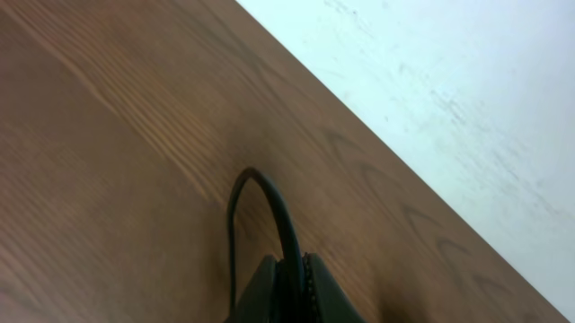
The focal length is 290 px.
Say the depth of point x=78, y=266. Use centimeters. Roughly is fine. Leave out the unit. 29
Need to know if point x=89, y=224 is further from the camera than point x=472, y=120. Reply YES or NO. NO
Say the depth of point x=163, y=93. Use centimeters. Roughly is fine. Leave out the unit. 42
Taking point x=91, y=273 as the closer one, how much farther is point x=524, y=265? Use centimeters. Roughly is fine. Leave out the unit. 32
Point x=499, y=123: more than 120cm from the lens or not? Reply YES or NO. NO
